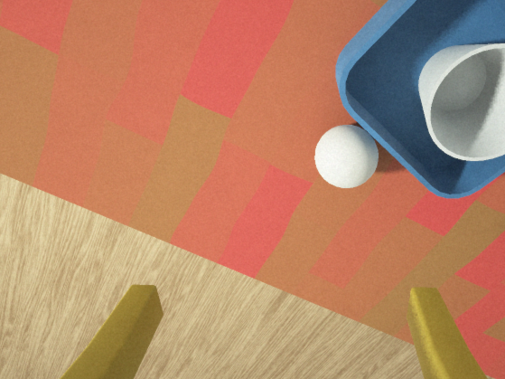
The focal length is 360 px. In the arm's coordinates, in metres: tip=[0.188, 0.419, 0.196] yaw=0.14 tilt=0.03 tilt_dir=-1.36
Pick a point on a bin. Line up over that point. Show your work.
Bin: pixel (435, 25)
Where the gripper would land: (301, 92)
Gap right in the picture ≈ 0.117 m
Gap up in the picture ≈ 0.059 m
Picture right, in the arm's axes = (cos(yaw), sin(yaw)) = (cos(0.14), sin(0.14)) = (0.990, 0.140)
Picture up, in the arm's axes = (-sin(yaw), cos(yaw)) = (-0.140, 0.990)
Move = gap right × picture right + gap up × picture up = 0.117 × (0.990, 0.140) + 0.059 × (-0.140, 0.990) = (0.108, 0.075) m
New position = tip + move = (0.188, 0.419) + (0.108, 0.075) = (0.296, 0.494) m
Length of the move = √(0.108² + 0.075²) = 0.131 m
Lined up before the move (within 0.02 m)? 0.131 ≥ 0.02, so no
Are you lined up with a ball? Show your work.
Ball: pixel (346, 156)
Where the gripper would land: (301, 92)
Gap right in the picture ≈ 0.041 m
Gap up in the picture ≈ -0.040 m
Picture right, in the arm's axes = (cos(yaw), sin(yaw)) = (cos(0.14), sin(0.14)) = (0.990, 0.140)
Picture up, in the arm's axes = (-sin(yaw), cos(yaw)) = (-0.140, 0.990)
Move = gap right × picture right + gap up × picture up = 0.041 × (0.990, 0.140) + (-0.040) × (-0.140, 0.990) = (0.046, -0.034) m
New position = tip + move = (0.188, 0.419) + (0.046, -0.034) = (0.234, 0.385) m
Length of the move = √(0.046² + (-0.034)²) = 0.057 m
Lined up (within 0.02 m)? 0.057 ≥ 0.02, so no
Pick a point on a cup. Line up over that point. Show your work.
Cup: pixel (483, 99)
Where the gripper would land: (301, 92)
Gap right in the picture ≈ 0.167 m
Gap up in the picture ≈ -0.002 m
Picture right, in the arm's axes = (cos(yaw), sin(yaw)) = (cos(0.14), sin(0.14)) = (0.990, 0.140)
Picture up, in the arm's axes = (-sin(yaw), cos(yaw)) = (-0.140, 0.990)
Move = gap right × picture right + gap up × picture up = 0.167 × (0.990, 0.140) + (-0.002) × (-0.140, 0.990) = (0.166, 0.021) m
New position = tip + move = (0.188, 0.419) + (0.166, 0.021) = (0.354, 0.440) m
Length of the move = √(0.166² + 0.021²) = 0.167 m
Lined up before the move (within 0.02 m)? 0.167 ≥ 0.02, so no
